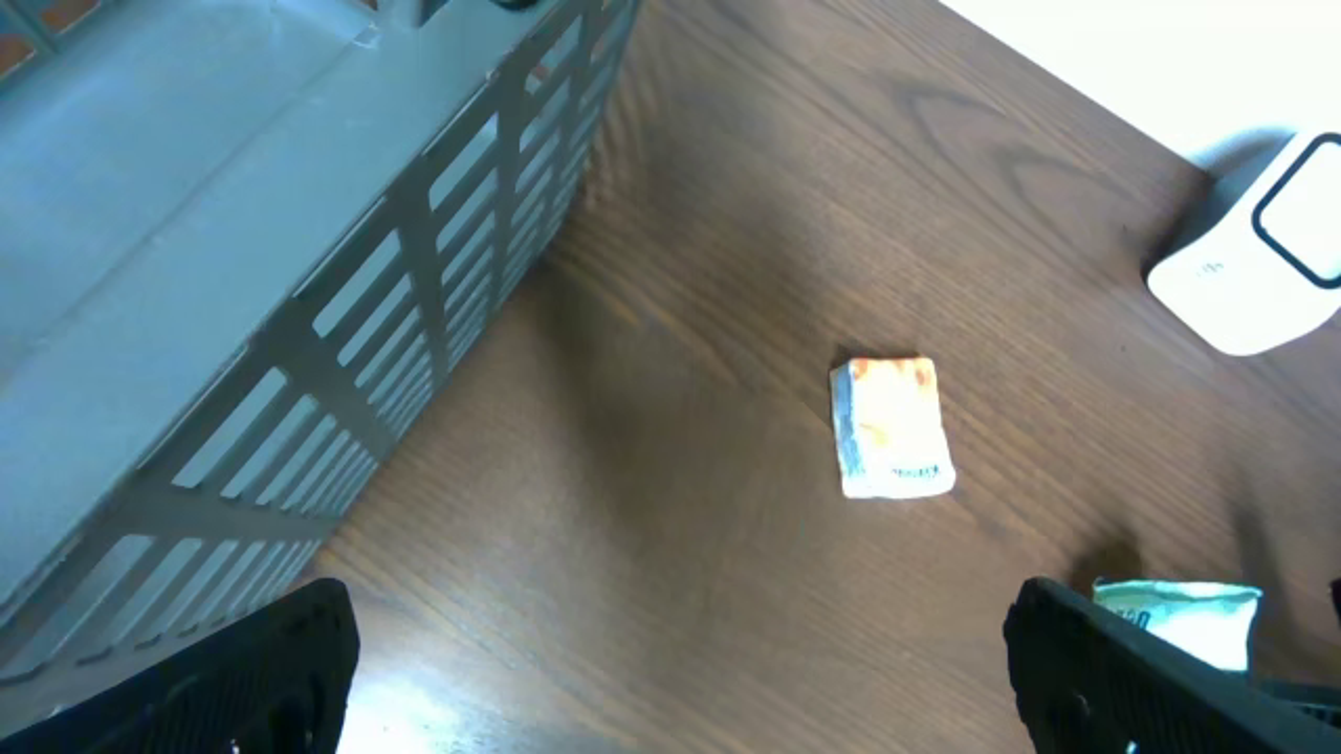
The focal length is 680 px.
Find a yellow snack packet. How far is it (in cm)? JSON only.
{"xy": [895, 468], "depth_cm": 36.1}
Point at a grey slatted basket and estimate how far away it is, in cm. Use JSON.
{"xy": [198, 537], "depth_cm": 15.4}
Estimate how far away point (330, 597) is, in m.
0.09
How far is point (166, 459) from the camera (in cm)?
11.5
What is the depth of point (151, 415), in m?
0.11
